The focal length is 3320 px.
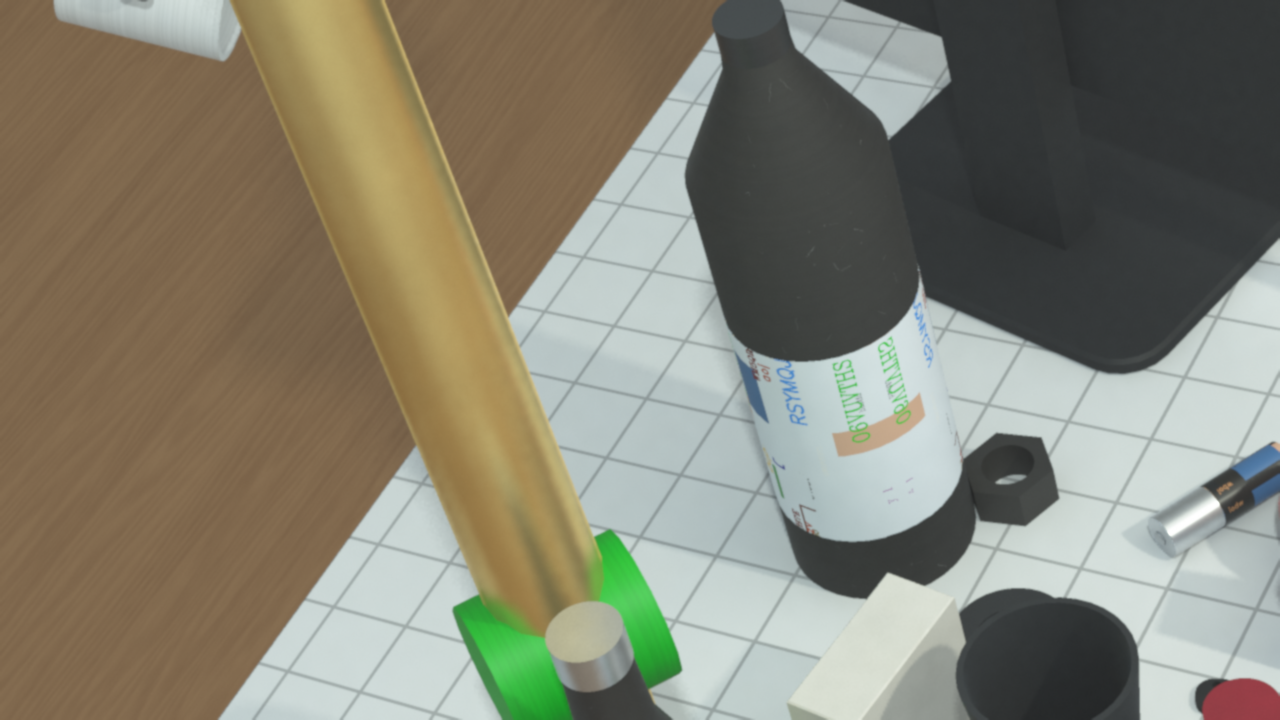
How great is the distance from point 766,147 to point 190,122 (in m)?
2.039

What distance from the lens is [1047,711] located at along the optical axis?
4.615ft

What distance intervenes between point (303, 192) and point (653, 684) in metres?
1.926

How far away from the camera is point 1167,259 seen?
64.23 inches

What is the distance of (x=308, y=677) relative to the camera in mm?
1576

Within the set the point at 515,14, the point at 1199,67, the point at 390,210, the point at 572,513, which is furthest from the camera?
the point at 515,14

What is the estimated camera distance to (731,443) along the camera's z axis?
162.4 cm

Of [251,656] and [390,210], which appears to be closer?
[390,210]

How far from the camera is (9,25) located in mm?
3532

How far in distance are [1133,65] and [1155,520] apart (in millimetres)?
221

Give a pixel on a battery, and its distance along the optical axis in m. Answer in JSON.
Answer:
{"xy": [1217, 501], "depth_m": 1.498}

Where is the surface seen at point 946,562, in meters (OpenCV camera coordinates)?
(0.141, 0.093, 1.527)

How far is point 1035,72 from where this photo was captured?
1.578 meters

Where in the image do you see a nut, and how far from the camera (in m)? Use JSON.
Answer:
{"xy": [1018, 494], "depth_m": 1.527}

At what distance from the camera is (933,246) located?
167.8 cm

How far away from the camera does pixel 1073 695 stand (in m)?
1.401

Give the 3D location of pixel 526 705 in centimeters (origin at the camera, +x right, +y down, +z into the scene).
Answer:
(-4.5, 13.7, 131.0)

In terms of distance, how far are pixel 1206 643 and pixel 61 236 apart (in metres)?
1.976

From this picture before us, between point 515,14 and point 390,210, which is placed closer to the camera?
point 390,210
